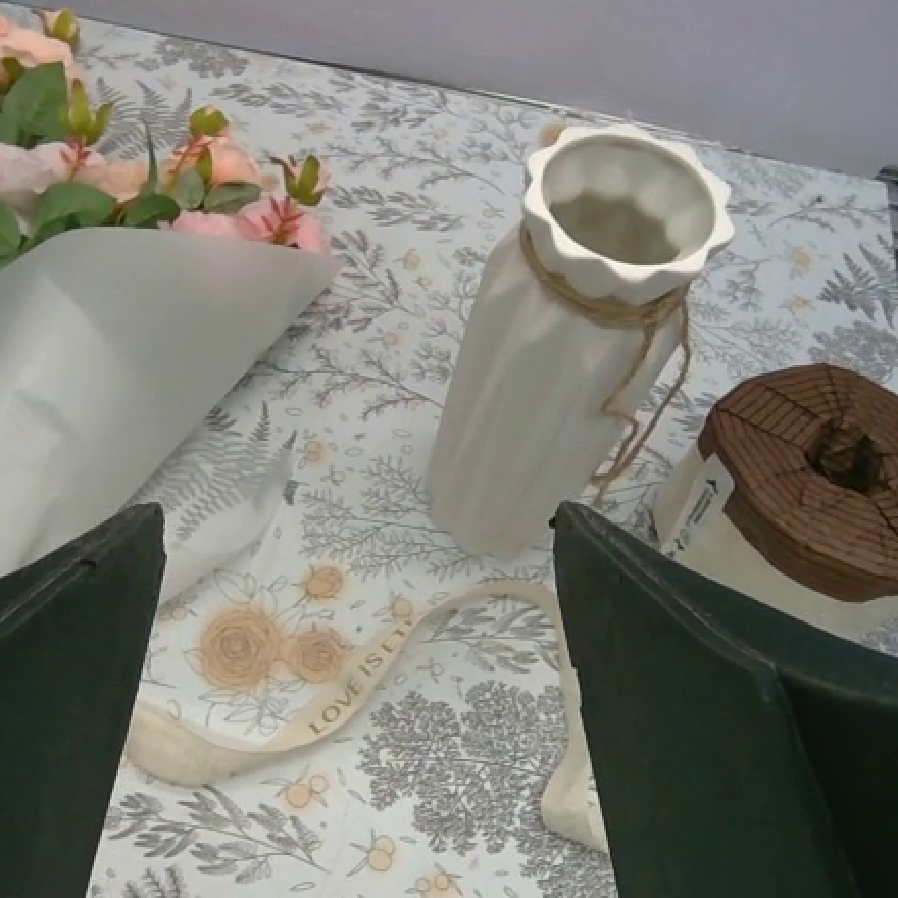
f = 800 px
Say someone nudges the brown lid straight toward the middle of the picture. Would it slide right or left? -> Left.
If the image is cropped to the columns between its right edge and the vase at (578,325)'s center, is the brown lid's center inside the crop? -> Yes.
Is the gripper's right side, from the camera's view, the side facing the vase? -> Yes.
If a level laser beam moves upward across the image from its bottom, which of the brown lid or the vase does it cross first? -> The brown lid.
